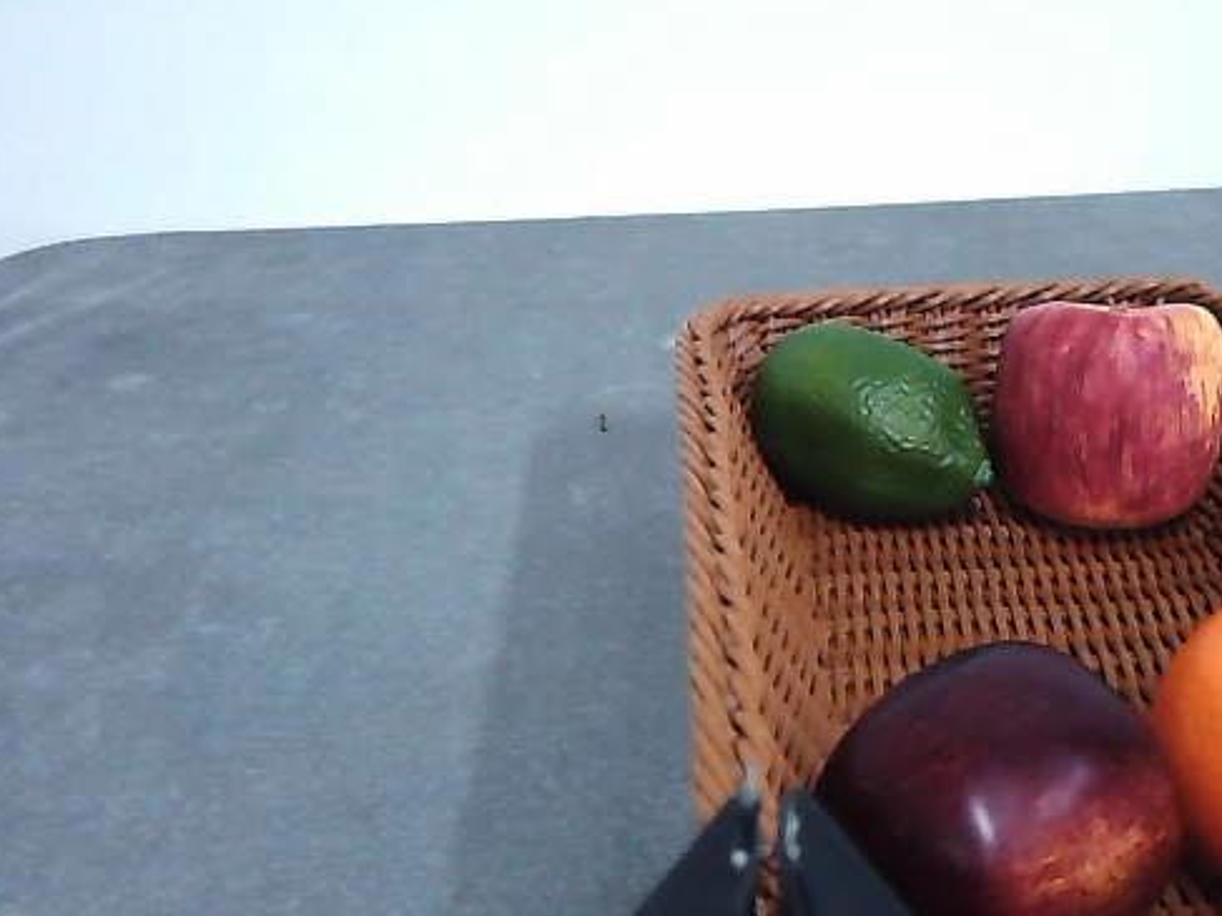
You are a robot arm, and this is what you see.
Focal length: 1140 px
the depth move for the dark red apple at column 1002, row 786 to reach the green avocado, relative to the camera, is farther
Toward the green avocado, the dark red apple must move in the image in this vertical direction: up.
